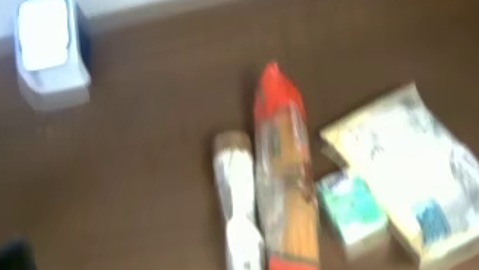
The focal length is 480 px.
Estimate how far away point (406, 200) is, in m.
0.51
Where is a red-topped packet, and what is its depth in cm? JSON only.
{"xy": [287, 204], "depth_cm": 50.1}
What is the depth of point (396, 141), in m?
0.54
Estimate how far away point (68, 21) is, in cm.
67.4
